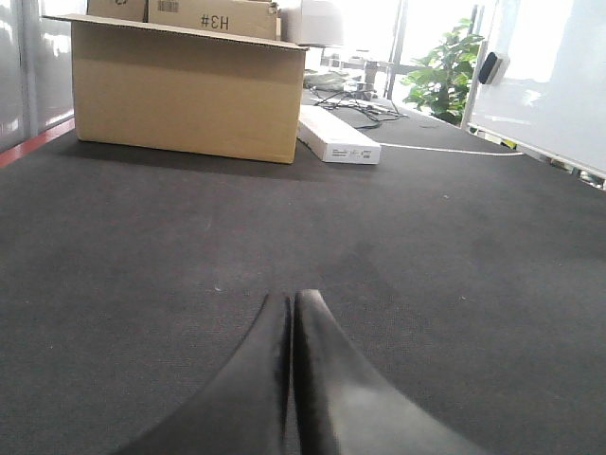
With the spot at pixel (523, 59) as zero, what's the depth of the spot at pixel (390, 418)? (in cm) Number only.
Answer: -148.8
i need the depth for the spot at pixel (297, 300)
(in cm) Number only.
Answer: 10.8
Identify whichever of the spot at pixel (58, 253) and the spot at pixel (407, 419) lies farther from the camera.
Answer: spot at pixel (58, 253)
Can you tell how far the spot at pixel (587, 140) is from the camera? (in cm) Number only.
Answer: 124.6
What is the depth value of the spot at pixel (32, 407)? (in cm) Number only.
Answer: 31.7
